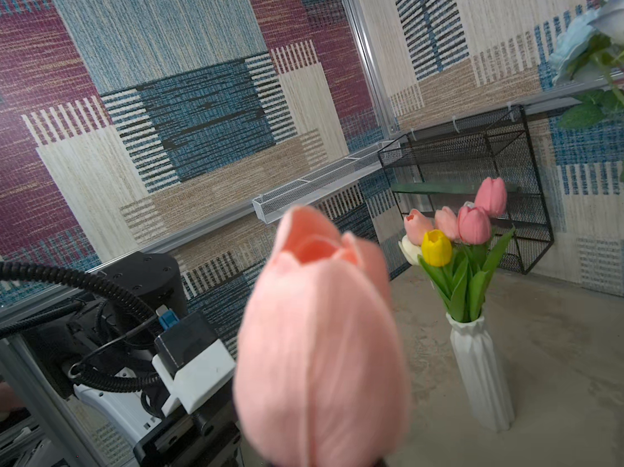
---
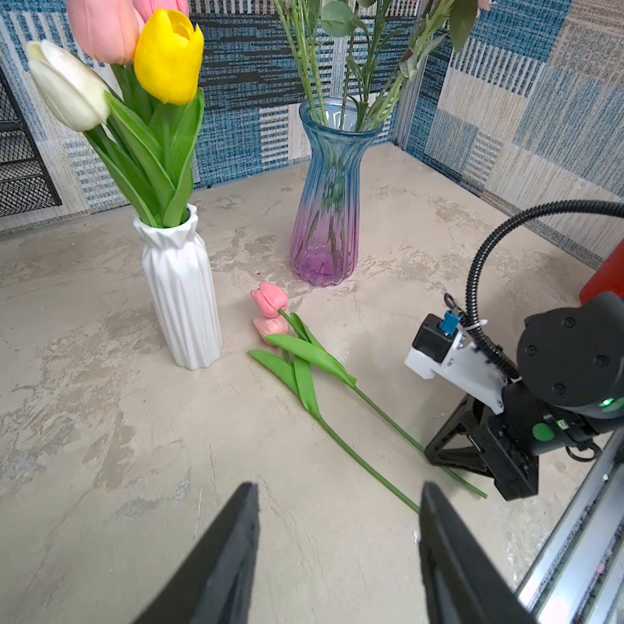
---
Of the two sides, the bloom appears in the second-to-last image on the right.
